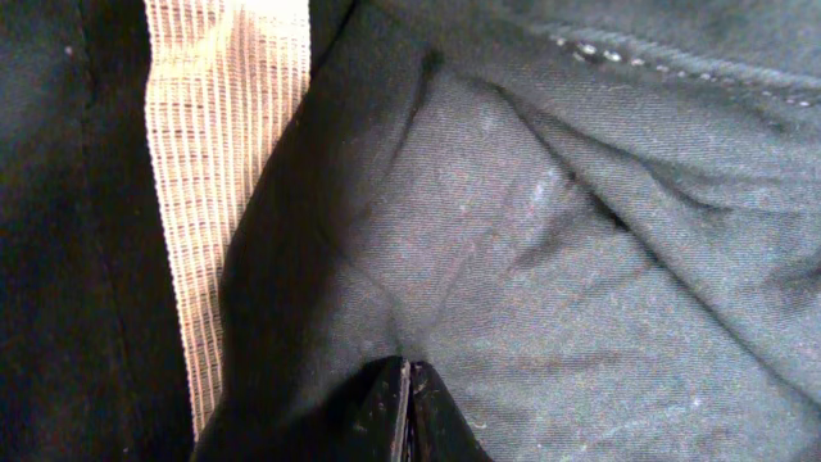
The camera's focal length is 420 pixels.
- lateral correction for the dark fabric seen at (x=93, y=366): left
- Image vertical correction to aim the gripper at the dark fabric seen at (x=93, y=366): up
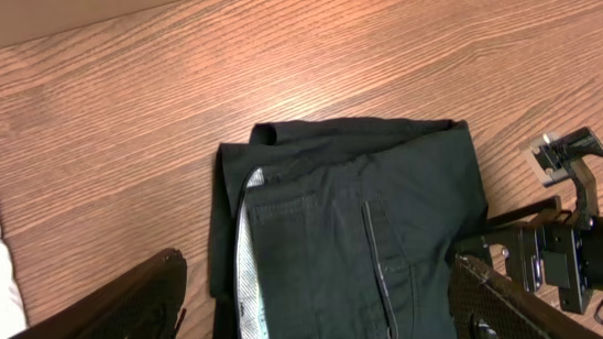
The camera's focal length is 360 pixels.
- lateral correction for the dark fabric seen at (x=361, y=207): right
